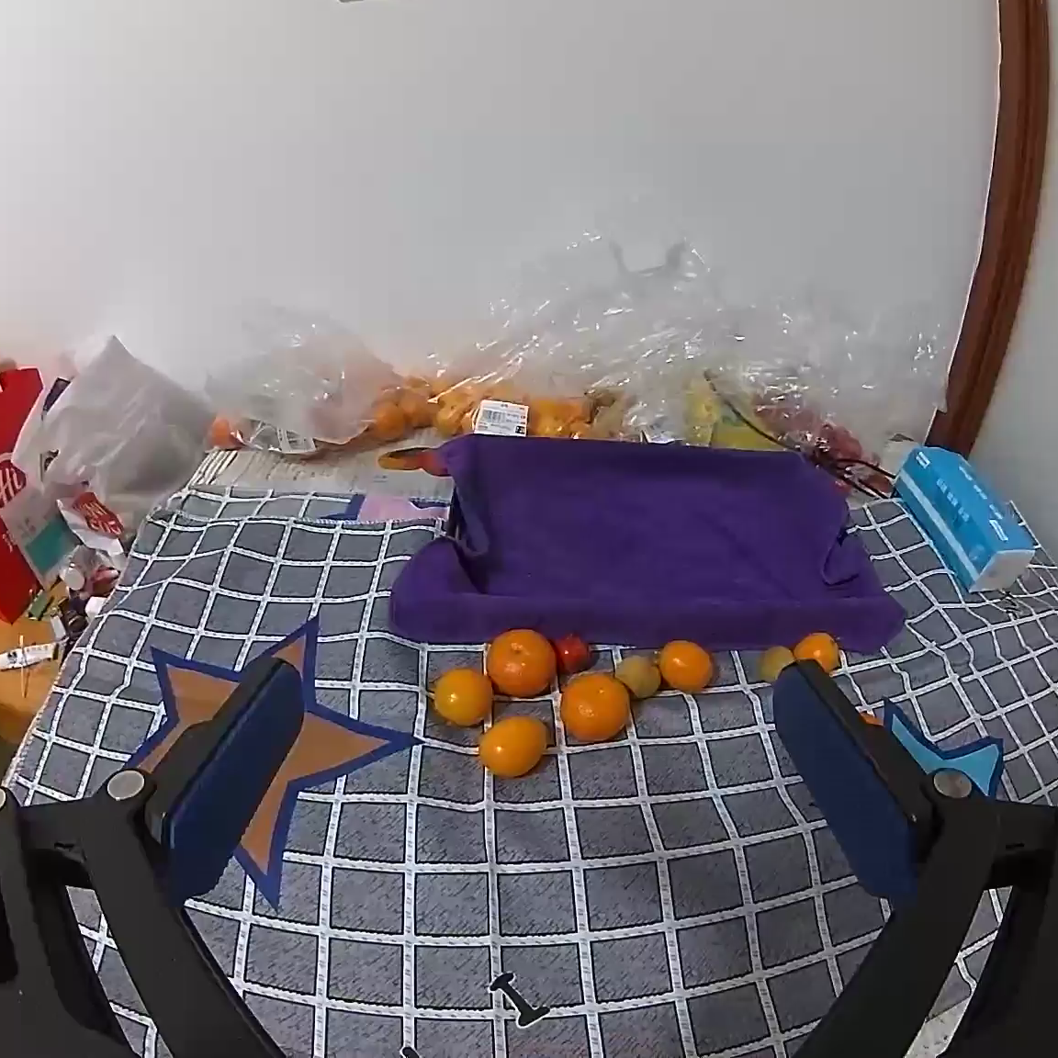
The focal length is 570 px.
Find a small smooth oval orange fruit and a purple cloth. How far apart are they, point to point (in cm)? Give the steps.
Small smooth oval orange fruit: at (593, 699), depth ≈ 30.4 cm
Purple cloth: at (603, 542), depth ≈ 45.2 cm
Gap across the image ≈ 8.1 cm
Depth gap = 45.2 − 30.4 = 14.8 cm
Straight-line distance = √(gap across the image² + depth gap²) = √(8.1² + 14.8²) = 16.9 cm
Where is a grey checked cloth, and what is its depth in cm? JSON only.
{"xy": [659, 885], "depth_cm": 22.9}
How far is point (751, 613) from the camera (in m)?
0.357
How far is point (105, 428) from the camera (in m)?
0.475
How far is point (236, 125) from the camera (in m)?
0.445
